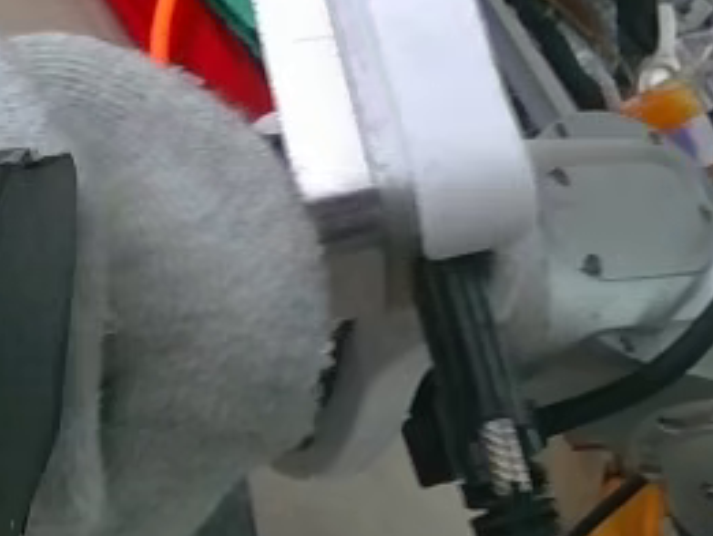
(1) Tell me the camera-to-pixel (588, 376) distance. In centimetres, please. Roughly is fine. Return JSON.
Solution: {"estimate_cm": 22}
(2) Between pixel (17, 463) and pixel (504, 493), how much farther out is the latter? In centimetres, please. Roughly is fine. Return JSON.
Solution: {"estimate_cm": 3}
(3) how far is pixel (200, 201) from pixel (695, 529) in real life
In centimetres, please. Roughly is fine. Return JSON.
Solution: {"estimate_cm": 19}
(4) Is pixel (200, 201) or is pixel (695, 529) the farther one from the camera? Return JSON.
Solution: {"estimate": "pixel (695, 529)"}
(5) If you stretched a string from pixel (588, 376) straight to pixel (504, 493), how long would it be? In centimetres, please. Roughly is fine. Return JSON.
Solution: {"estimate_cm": 11}
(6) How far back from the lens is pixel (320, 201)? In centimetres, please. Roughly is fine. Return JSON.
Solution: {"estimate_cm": 12}
